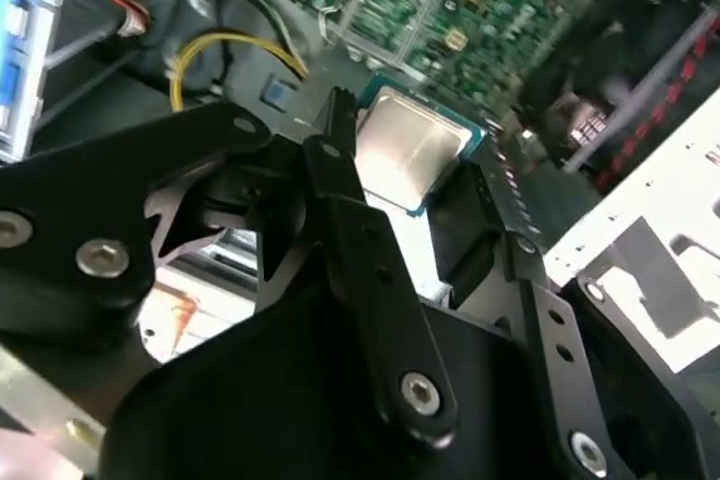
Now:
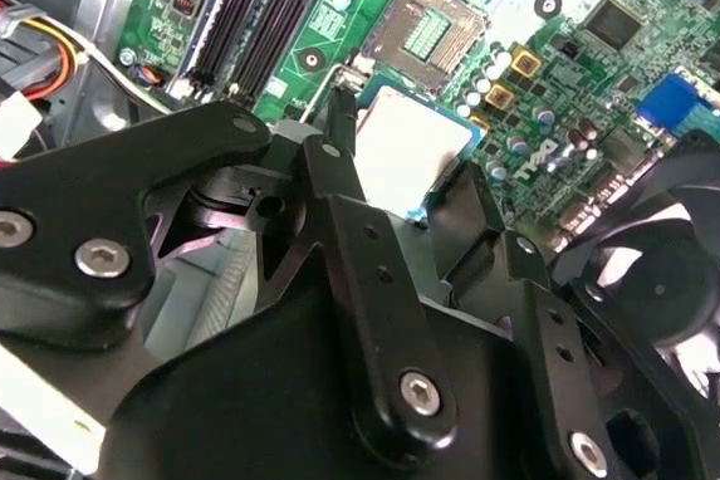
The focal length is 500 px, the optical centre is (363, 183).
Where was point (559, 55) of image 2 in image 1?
out of view
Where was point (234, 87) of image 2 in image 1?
out of view
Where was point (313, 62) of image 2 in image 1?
out of view
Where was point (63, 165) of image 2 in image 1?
on the gripper
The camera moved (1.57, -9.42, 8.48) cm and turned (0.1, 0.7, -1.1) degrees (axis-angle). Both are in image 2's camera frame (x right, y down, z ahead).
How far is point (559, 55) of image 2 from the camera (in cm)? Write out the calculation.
In image 1: out of view, so can't triangulate
Depth by eye ≈ 22.3 cm
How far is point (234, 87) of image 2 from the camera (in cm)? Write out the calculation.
In image 1: out of view, so can't triangulate
Depth by eye ≈ 23.1 cm
